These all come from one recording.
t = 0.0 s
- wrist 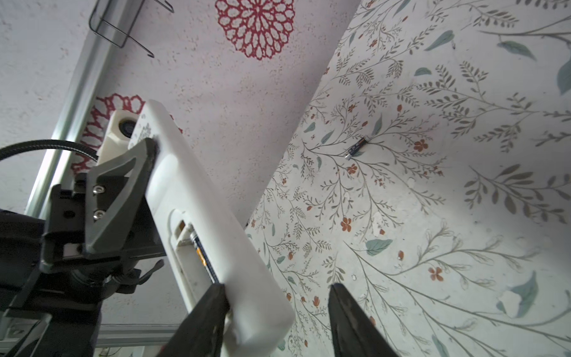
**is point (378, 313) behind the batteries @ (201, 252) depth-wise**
yes

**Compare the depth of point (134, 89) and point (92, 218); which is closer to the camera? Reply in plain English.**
Comparing point (134, 89) with point (92, 218), the nearer to the camera is point (92, 218).

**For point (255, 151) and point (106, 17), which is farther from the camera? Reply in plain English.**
Of point (255, 151) and point (106, 17), the more distant from the viewpoint is point (255, 151).

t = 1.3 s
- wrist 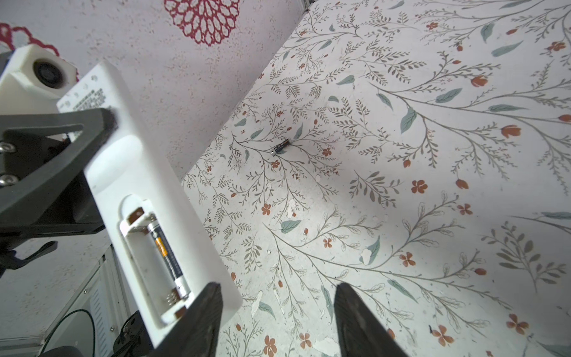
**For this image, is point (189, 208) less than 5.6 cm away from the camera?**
no

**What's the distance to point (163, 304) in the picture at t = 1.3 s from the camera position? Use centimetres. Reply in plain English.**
Looking through the camera, point (163, 304) in the picture at t = 1.3 s is about 11.0 cm away.

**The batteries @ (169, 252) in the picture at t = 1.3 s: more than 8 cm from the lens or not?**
yes

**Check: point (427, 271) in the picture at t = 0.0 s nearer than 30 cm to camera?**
yes

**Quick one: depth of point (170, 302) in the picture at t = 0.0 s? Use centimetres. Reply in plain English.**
Point (170, 302) in the picture at t = 0.0 s is at a depth of 57.9 cm.

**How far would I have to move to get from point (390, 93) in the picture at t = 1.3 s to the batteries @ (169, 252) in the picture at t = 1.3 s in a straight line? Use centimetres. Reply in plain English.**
The distance separating point (390, 93) in the picture at t = 1.3 s and the batteries @ (169, 252) in the picture at t = 1.3 s is roughly 34.0 cm.

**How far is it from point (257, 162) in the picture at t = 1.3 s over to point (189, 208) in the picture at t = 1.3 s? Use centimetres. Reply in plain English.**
A straight line from point (257, 162) in the picture at t = 1.3 s to point (189, 208) in the picture at t = 1.3 s would be 26.6 cm long.

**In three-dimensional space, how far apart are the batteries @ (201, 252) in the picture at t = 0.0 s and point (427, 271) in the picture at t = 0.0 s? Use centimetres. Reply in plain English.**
The real-world distance between the batteries @ (201, 252) in the picture at t = 0.0 s and point (427, 271) in the picture at t = 0.0 s is approximately 20.8 cm.

